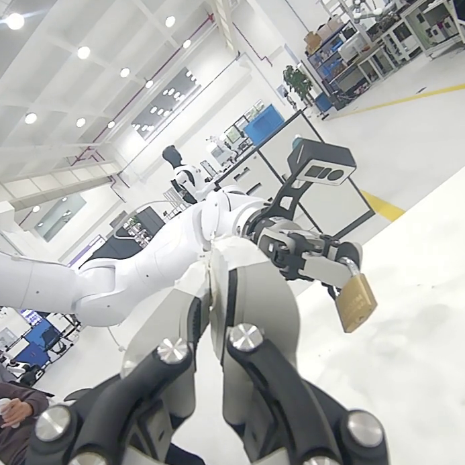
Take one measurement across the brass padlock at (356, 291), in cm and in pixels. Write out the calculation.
Actual size ≈ 3.3 cm
Edge pixels: (335, 298), (370, 288)
Size in the image = √((370 - 335)² + (298 - 288)²) = 36 px
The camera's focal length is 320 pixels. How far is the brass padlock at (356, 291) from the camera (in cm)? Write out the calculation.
Distance = focal length · actual size / size in the image = 320 · 3.3 / 36 = 29.3 cm
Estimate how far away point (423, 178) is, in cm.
215.8
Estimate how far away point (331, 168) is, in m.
0.34
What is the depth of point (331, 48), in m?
5.45
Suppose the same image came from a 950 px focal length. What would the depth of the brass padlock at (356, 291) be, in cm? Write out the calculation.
Distance = focal length · actual size / size in the image = 950 · 3.3 / 36 = 87.1 cm
